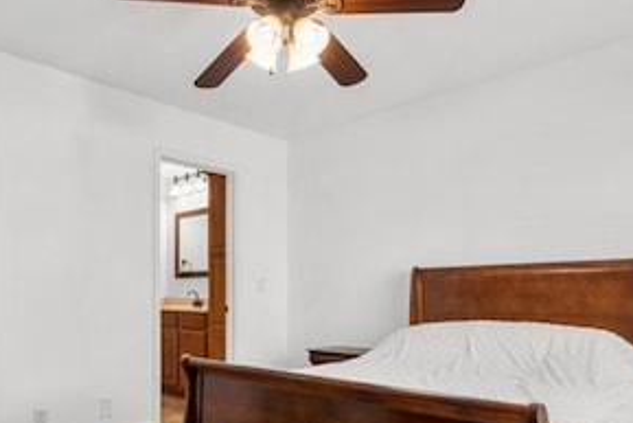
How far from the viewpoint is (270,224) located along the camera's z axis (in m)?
4.78

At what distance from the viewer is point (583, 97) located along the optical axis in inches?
137

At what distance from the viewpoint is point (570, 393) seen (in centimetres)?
237

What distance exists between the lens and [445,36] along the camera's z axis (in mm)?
3215

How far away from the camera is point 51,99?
339 centimetres

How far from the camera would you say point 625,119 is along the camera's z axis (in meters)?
3.33

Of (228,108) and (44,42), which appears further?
(228,108)

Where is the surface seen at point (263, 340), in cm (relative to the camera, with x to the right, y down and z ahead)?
(-45, 109, 458)

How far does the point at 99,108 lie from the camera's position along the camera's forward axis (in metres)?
3.63

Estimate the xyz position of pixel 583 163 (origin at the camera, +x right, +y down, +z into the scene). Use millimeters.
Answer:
(1490, -237, 3425)

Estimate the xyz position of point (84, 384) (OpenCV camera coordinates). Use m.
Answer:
(-1.46, 1.09, 3.31)

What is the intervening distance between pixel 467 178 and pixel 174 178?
11.5 ft

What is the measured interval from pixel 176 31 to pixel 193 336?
301 centimetres

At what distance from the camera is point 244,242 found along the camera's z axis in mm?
4498

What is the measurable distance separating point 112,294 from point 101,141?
98cm

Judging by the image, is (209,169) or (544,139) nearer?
(544,139)

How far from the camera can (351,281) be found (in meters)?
4.38

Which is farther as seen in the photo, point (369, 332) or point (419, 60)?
point (369, 332)

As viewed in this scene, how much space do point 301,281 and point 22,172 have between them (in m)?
2.34

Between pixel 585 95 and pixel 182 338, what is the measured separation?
12.5ft

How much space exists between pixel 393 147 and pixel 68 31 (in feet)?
7.50
